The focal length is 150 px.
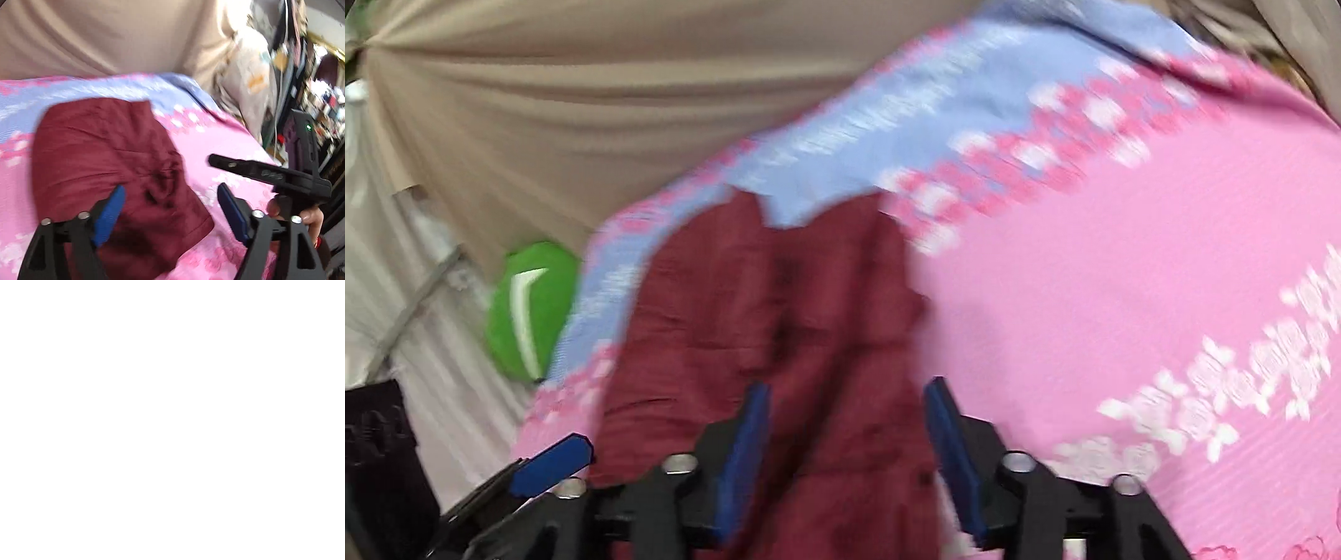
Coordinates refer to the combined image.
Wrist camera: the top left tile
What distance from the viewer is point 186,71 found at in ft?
2.249

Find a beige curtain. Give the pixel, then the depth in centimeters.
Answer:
(99, 33), 38.2 centimeters

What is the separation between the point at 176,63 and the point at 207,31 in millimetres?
246

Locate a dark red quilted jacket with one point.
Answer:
[108,171]

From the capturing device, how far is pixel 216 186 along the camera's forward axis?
0.339 metres

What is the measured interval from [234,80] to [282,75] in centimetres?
41.3

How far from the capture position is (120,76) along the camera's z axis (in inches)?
23.28

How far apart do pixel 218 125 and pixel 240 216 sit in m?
0.581

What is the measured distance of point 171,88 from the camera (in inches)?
24.86

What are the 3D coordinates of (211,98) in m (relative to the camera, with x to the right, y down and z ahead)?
(0.188, -0.204, 0.669)

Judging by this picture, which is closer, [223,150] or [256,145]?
[223,150]

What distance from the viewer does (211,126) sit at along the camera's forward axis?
1.924 feet

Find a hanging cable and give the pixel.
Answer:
(281,85)

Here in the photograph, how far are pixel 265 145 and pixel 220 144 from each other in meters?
0.651

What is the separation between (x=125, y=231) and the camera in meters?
0.160

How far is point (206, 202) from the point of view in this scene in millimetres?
291

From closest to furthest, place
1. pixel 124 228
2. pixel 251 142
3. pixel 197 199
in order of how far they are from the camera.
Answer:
pixel 124 228
pixel 197 199
pixel 251 142

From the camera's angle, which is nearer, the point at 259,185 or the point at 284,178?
the point at 284,178

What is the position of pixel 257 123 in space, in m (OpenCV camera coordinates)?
(0.423, -0.086, 0.642)

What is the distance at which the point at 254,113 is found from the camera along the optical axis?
2.079ft

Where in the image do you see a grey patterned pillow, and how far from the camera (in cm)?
[248,85], 61.8 cm
